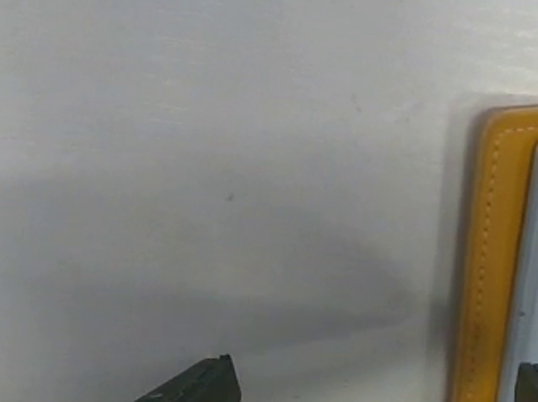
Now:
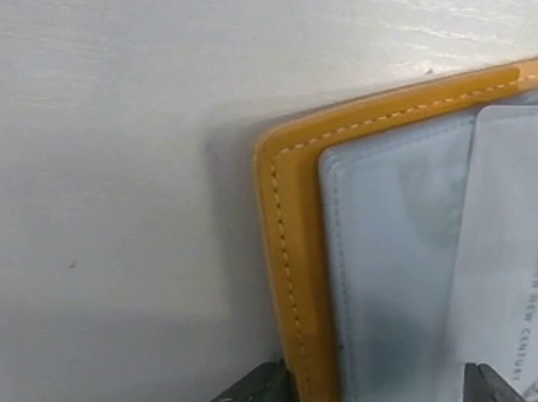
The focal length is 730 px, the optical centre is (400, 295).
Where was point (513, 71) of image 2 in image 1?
moved
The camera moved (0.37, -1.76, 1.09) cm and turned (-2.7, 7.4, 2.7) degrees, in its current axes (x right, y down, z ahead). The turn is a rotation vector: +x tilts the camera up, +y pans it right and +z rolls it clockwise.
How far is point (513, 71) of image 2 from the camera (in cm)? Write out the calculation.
Match in image 1: it moved, so can't triangulate
Depth by eye ≈ 14.2 cm
